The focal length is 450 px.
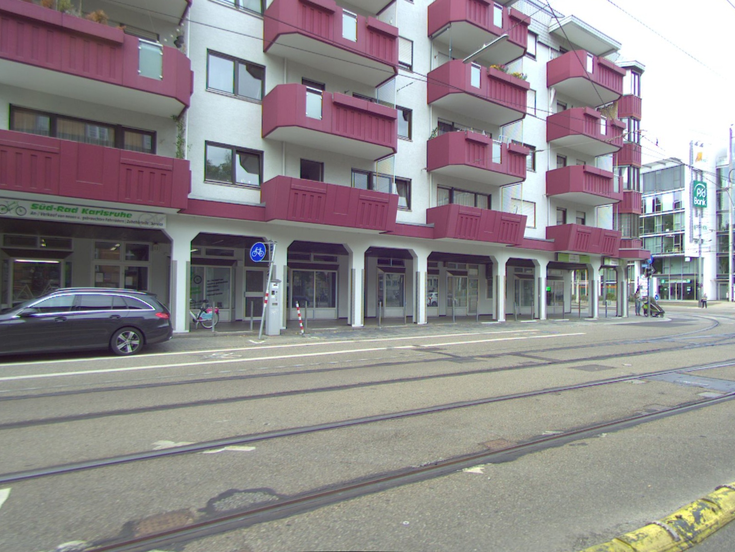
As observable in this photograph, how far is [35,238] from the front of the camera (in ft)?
47.8

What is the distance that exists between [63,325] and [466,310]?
20.8m

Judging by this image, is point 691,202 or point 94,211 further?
point 691,202

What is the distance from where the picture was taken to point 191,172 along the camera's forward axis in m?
13.7

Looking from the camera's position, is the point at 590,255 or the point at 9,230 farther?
the point at 590,255

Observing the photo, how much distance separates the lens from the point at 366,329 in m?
15.6

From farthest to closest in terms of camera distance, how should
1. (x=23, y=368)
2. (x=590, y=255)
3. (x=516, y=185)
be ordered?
(x=590, y=255)
(x=516, y=185)
(x=23, y=368)

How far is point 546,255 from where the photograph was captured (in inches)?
948

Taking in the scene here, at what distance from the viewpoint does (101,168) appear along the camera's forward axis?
11.1m

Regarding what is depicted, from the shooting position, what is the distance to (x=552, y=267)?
1259 inches

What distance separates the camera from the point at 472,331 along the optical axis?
15456mm

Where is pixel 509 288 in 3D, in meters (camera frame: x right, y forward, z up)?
(8.82, 28.42, -0.77)

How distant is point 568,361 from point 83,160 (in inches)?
471

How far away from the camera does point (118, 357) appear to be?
9.65 m

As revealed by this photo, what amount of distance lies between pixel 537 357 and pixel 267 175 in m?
10.1

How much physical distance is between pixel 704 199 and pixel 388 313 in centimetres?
7246

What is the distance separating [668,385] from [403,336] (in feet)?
25.3

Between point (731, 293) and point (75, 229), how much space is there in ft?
271

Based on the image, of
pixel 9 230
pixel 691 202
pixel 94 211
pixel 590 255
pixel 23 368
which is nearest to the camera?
pixel 23 368

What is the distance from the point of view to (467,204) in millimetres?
21116

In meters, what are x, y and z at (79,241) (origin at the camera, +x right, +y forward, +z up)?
(-9.95, 15.29, 1.13)

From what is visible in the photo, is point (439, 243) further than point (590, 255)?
No

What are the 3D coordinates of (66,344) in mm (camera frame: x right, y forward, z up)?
(-6452, 9461, -1412)
